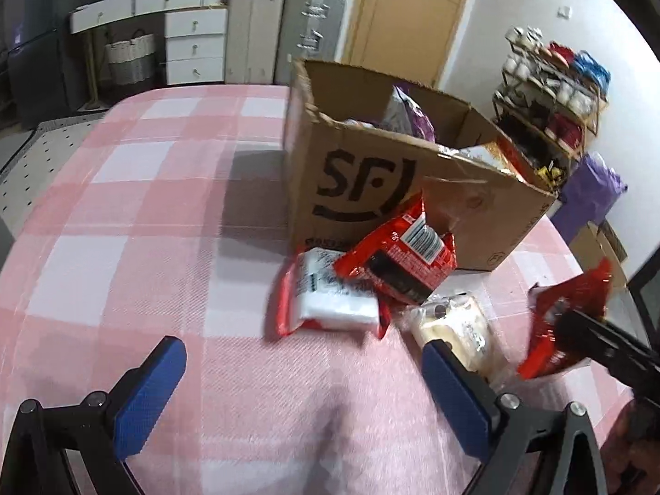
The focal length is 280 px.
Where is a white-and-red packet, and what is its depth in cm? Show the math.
Location: (335, 298)
Edges: (280, 292), (374, 293)
Size in the image = √((374 − 280)² + (293 − 292)²) = 94 px
Real size ≈ 5.7 cm
Depth = focal length × real size / size in the image = 280 × 5.7 / 94 = 17.0 cm
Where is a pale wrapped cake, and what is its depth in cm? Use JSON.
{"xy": [454, 328], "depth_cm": 17.1}
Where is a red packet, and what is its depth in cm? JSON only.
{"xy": [397, 257], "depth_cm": 15.2}
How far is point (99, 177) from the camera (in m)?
0.235
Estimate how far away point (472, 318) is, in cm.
17.6
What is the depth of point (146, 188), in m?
0.232
